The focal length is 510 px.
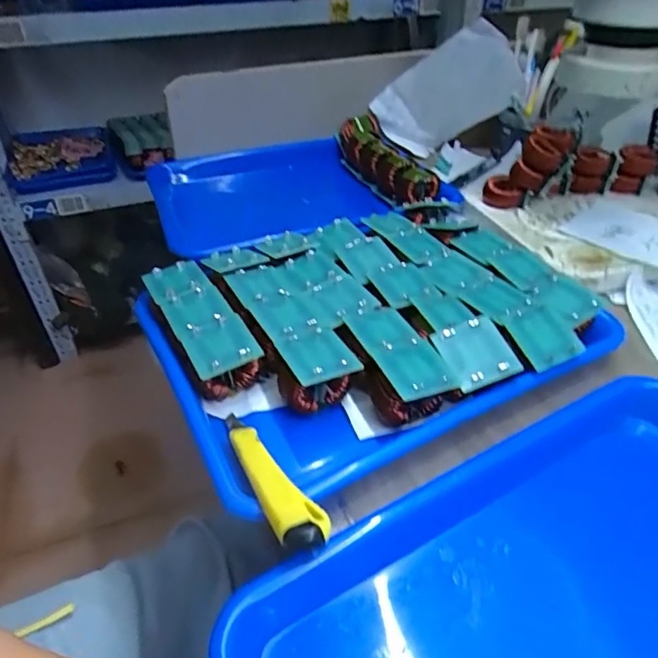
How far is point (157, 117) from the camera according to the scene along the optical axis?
1.536m

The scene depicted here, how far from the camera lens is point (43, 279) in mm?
1390

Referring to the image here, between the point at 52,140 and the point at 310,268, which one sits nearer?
the point at 310,268

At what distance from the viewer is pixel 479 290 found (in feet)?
1.342

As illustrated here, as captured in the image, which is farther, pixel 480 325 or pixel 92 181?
pixel 92 181

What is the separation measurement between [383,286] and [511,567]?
0.731ft

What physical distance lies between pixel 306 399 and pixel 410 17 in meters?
1.530

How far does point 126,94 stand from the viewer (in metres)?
1.546

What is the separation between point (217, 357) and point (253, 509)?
0.110 metres

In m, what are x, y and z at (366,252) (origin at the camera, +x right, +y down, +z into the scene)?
(0.033, -0.068, 0.452)

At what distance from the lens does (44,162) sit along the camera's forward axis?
4.474 feet

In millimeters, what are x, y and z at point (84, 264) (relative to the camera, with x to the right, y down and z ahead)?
(-745, -197, 1553)

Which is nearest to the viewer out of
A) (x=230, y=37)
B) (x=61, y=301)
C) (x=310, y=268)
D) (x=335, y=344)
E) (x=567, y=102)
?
(x=335, y=344)

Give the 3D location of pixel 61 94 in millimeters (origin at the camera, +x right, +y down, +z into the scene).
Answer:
(-849, -742, 1616)

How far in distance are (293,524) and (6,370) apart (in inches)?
62.12

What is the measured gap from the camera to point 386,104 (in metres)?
0.766

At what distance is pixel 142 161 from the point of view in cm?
133.7

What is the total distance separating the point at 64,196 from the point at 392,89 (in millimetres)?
918

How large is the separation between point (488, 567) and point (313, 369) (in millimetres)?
152

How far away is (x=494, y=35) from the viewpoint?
67.8 centimetres

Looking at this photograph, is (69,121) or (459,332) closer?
(459,332)

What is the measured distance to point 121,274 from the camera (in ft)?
5.122

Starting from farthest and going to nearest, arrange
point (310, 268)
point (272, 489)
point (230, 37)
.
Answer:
point (230, 37), point (310, 268), point (272, 489)
